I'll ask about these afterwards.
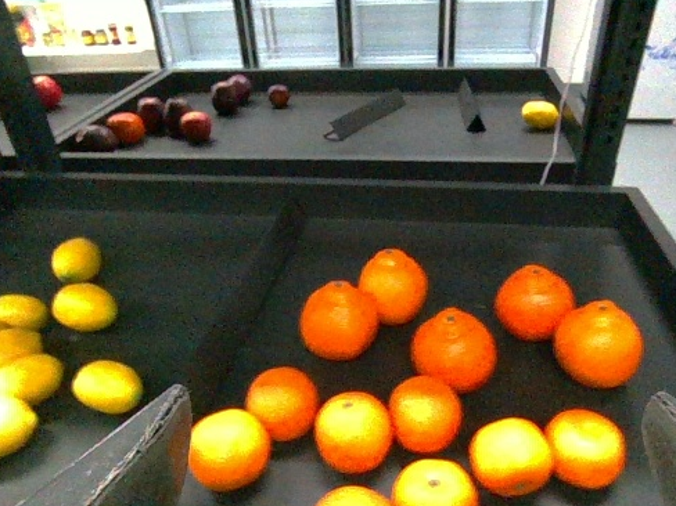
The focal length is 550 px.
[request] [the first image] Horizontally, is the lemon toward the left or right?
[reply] left
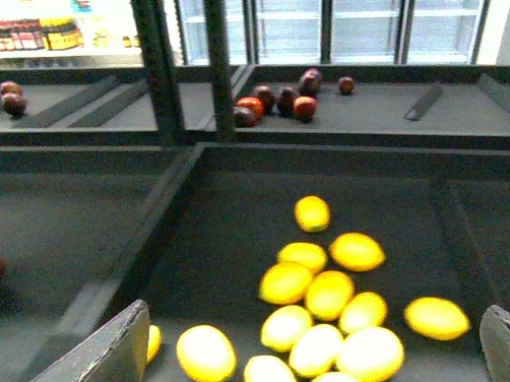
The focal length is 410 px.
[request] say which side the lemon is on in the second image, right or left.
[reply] right
